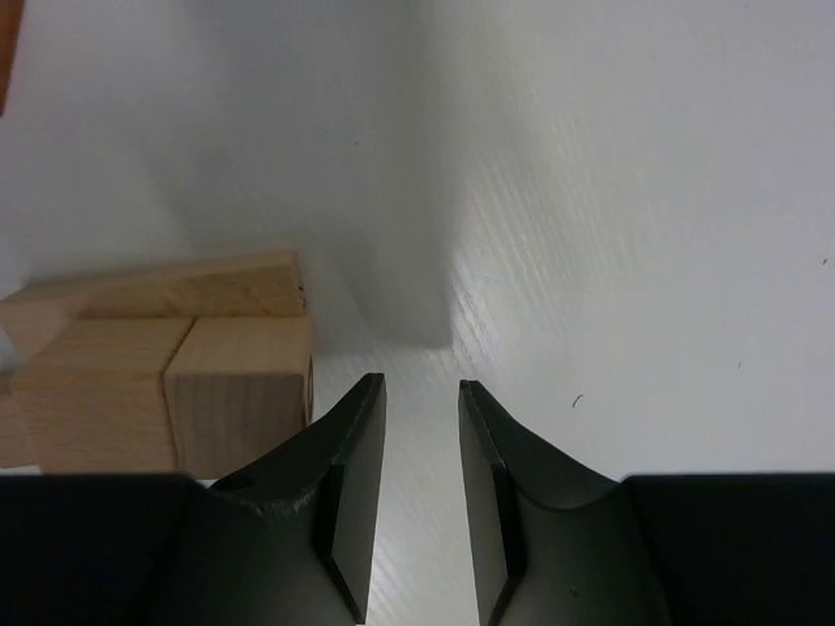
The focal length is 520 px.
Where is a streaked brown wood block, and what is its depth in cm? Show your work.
Position in the image: (239, 372)
Endpoints: (167, 398), (310, 397)
Apparent size = √((310 − 167)² + (398 − 397)²) = 143 px
Real size ≈ 3.1 cm
Distance from the camera = focal length × real size / apparent size = 520 × 3.1 / 143 = 11.3 cm
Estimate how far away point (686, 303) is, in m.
0.173
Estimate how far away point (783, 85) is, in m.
0.148
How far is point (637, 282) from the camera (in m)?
0.167
